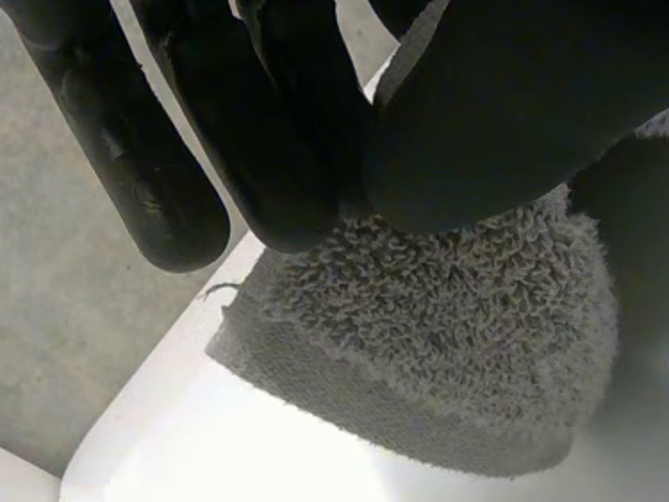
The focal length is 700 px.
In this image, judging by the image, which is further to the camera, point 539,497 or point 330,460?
point 330,460

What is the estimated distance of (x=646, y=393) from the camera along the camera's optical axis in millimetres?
208

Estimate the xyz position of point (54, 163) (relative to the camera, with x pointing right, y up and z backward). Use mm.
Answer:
(-249, 78, -637)

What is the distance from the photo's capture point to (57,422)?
68.1 cm

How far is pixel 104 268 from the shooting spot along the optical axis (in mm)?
667

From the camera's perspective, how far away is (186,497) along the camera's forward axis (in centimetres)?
42.0

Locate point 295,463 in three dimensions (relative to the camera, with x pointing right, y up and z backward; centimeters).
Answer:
(-1.9, -10.5, -34.5)

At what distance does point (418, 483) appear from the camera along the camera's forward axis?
267 mm

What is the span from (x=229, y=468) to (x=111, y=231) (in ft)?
1.090

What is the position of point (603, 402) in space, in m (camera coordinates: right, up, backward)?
(0.086, -0.048, -0.218)

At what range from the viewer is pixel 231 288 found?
24.27 inches

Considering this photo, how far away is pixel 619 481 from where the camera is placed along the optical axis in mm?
198

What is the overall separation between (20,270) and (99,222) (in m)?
0.081

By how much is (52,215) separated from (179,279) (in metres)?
0.128

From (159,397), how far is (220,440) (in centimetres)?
16.1

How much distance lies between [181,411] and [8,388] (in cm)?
23.9

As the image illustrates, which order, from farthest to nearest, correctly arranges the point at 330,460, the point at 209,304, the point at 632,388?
the point at 209,304 → the point at 330,460 → the point at 632,388

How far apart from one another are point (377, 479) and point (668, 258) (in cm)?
14.4

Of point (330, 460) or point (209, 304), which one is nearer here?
point (330, 460)

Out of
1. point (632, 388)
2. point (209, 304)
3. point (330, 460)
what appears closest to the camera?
point (632, 388)

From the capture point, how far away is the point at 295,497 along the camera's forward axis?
1.073ft

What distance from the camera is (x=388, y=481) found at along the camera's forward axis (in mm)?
281
